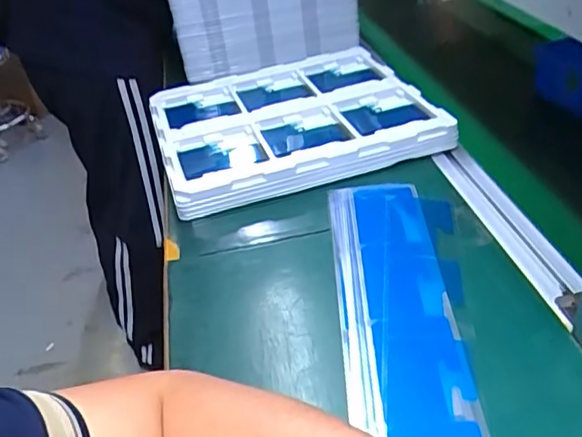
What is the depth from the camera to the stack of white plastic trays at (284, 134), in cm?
68.3
